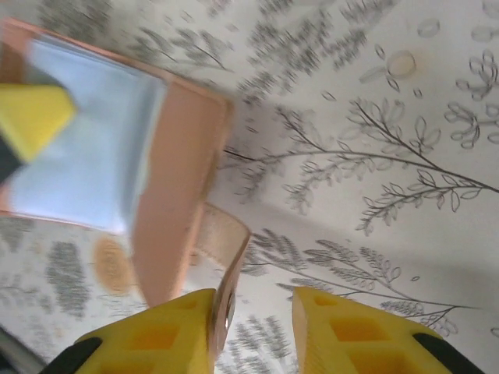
Question: Tell me the sideways distance I'd have to cover to line up with the floral-print table cover at (359, 173). Report lengths in millimeters.
Answer: 42 millimetres to the right

Question: Tell me the sideways distance I'd have to cover to line up with the wallet at (129, 171). Report lengths in millimeters.
Answer: 70 millimetres to the left

Question: remaining TCP advance to the wallet at (129, 171) in millimeters?
Answer: around 90 millimetres

Question: Estimate how much forward motion is left before the fingertips draw even with the floral-print table cover at (359, 173). Report lengths in millimeters.
Answer: around 41 millimetres

